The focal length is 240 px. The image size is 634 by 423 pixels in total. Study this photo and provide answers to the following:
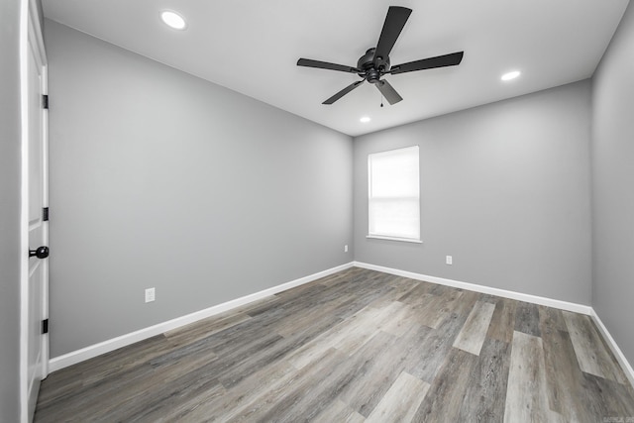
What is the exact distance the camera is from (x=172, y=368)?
69.0 inches

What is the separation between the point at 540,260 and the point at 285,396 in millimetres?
3202

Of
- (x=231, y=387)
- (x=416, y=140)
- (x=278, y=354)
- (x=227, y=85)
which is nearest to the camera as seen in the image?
(x=231, y=387)

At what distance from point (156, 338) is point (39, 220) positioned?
4.25 feet

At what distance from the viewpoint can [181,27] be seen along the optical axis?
1.82 m

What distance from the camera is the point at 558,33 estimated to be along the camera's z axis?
1.87 metres

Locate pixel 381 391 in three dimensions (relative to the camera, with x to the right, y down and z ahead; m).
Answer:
(0.42, 1.16, 1.52)

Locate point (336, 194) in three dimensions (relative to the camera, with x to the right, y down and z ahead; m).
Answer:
(0.35, -0.30, 4.23)

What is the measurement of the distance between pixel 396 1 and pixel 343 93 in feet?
2.63

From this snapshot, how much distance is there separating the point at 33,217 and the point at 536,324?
411 centimetres

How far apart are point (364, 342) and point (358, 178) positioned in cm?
307

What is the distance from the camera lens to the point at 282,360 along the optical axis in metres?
1.84

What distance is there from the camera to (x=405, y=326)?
2328 millimetres

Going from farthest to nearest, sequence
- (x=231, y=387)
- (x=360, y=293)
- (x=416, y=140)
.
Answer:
(x=416, y=140), (x=360, y=293), (x=231, y=387)

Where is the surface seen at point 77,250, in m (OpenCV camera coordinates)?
(-1.84, 0.30, 1.81)

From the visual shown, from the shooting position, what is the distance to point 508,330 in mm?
2246

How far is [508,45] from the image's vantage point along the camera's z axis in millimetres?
2004

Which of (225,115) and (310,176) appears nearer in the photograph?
(225,115)

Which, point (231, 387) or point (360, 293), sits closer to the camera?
point (231, 387)

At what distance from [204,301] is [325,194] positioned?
236 cm

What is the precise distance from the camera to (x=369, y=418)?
1323mm

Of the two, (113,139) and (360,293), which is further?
(360,293)

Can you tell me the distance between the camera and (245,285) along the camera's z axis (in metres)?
2.88
